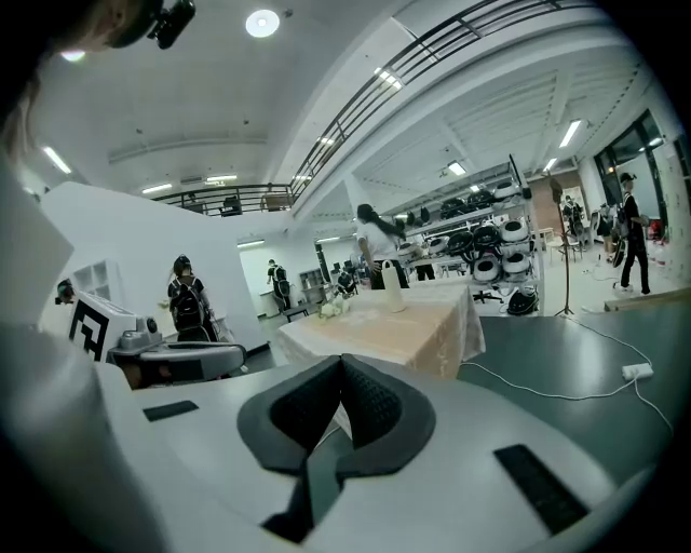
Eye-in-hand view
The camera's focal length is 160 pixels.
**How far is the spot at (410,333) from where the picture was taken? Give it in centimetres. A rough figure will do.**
Around 44 centimetres.

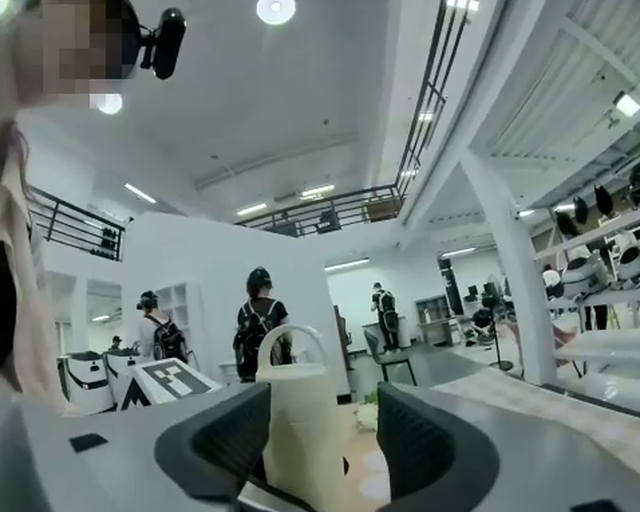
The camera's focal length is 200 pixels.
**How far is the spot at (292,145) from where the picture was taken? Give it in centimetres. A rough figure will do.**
Around 562 centimetres.

